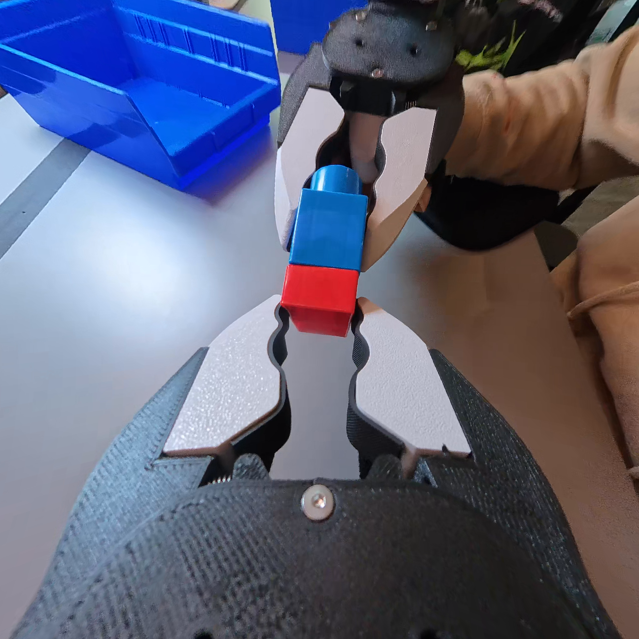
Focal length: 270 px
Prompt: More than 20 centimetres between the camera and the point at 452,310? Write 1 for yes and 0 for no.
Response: 1

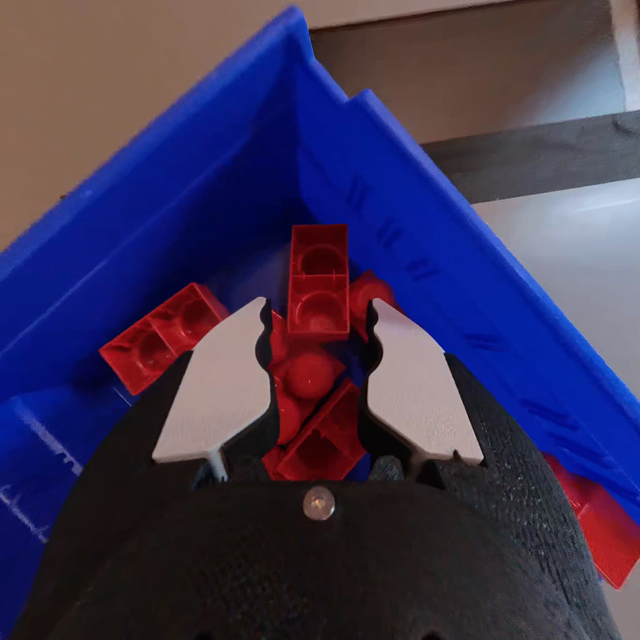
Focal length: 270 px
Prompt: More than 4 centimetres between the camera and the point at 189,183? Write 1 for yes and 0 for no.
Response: 1

